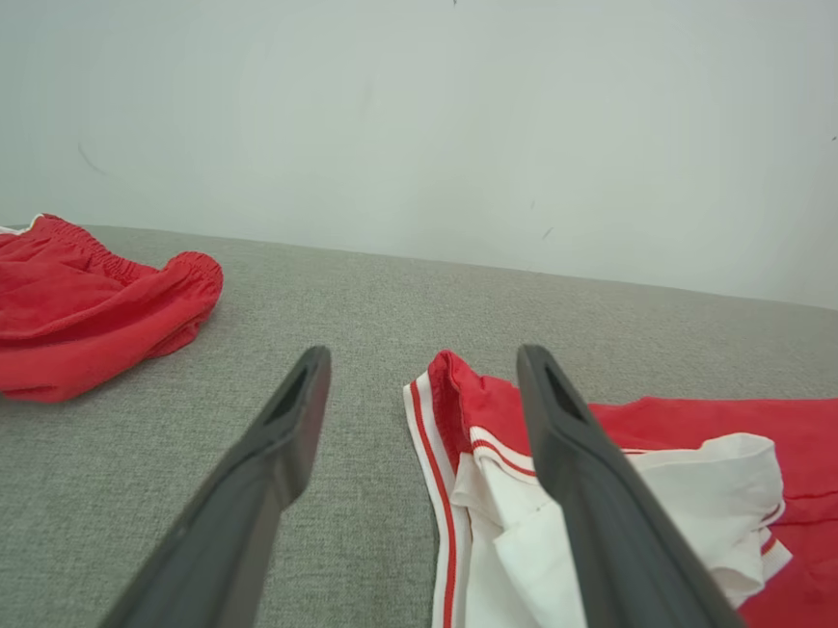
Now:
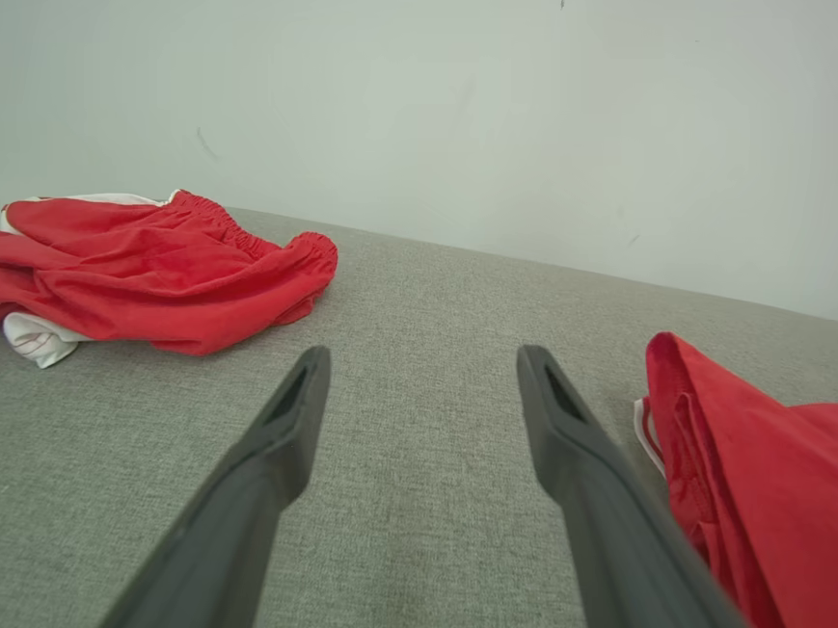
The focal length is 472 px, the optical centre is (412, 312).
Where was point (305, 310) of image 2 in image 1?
[186, 338]
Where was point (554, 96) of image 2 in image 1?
[455, 95]
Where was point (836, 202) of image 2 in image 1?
[728, 184]
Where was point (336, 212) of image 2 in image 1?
[242, 223]
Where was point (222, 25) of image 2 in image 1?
[97, 31]
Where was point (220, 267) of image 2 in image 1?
[83, 299]
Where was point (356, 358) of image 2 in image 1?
[244, 386]
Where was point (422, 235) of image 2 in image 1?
[337, 242]
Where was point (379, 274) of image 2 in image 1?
[277, 289]
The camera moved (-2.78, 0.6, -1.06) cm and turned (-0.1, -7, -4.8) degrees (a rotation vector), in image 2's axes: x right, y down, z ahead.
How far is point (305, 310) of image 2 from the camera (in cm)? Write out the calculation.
In image 1: (186, 338)
Lens distortion: small
Corrected for the turn = (186, 338) rotated by (0.1, 7, 4.8) degrees = (252, 320)
Shift in x = 252 - 305 = -53 px
Pixels from centre = 252 - 412 = -160 px
Depth = (focal length * move right - pixels from centre * move ahead) / shift = (472 * (-2.78) - (-160) * (-1.06)) / (-53) = (-1312.16 - 169.6) / (-53) = -1481.76 / (-53) = 28.0 cm
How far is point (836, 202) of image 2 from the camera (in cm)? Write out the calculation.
In image 1: (728, 184)
Lens distortion: too large to triangulate
Depth by eye ≈ 58.6 cm
